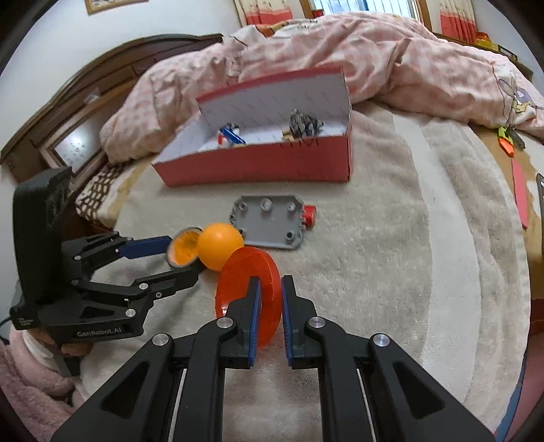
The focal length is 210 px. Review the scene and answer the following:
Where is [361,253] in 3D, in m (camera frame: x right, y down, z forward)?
(0.070, 0.019, 0.151)

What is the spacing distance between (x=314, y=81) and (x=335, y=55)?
0.293ft

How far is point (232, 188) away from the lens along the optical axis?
0.250 meters

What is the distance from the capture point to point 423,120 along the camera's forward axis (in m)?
0.244

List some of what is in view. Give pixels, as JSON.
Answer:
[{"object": "orange-red plastic ring", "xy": [245, 272]}]

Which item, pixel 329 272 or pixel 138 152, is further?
pixel 138 152

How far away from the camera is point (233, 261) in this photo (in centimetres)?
13.7

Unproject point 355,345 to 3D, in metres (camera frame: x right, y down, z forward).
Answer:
(0.032, 0.045, 0.067)

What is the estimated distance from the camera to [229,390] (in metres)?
0.112

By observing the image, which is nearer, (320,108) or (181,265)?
(181,265)

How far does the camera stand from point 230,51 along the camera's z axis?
13.35 inches

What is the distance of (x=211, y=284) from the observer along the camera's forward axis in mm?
174

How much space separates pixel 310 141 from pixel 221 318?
0.162 metres

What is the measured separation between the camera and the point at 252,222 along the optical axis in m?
0.186

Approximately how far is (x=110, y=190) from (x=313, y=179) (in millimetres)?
603

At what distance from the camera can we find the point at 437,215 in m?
0.142

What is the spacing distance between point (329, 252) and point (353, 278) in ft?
0.095

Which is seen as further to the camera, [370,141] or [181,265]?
[370,141]
